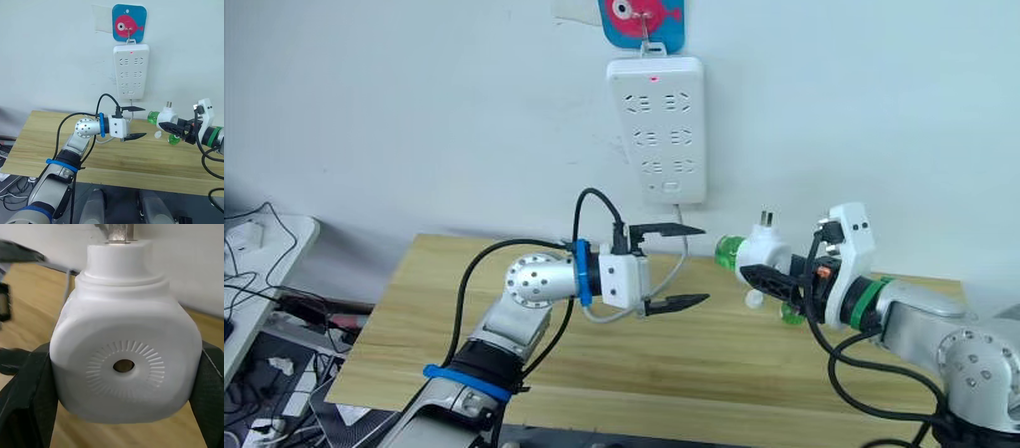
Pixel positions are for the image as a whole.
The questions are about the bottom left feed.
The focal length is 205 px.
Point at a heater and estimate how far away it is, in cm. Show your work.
Pixel: (123, 360)
Endpoints: (70, 294), (201, 344)
Apparent size = sqrt((201 - 70)^2 + (344 - 294)^2) = 140 px
Real size: about 5.3 cm
Depth = focal length * real size / apparent size = 205 * 5.3 / 140 = 7.8 cm
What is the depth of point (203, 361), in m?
0.074
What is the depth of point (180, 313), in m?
0.070
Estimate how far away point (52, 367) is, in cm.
7.8
